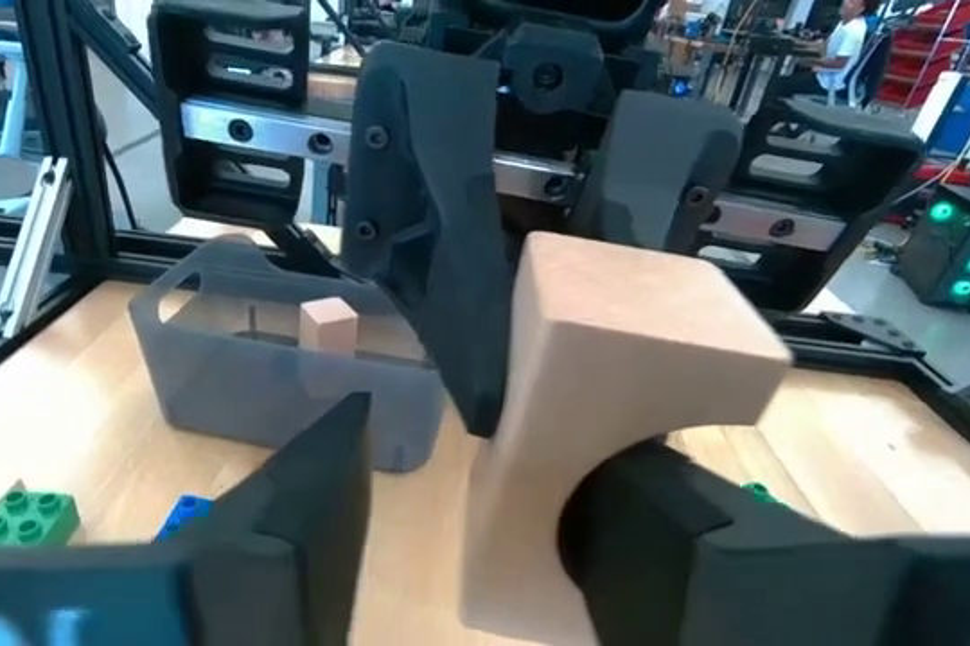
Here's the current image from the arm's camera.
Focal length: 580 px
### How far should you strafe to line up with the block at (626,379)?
0.7 in right.

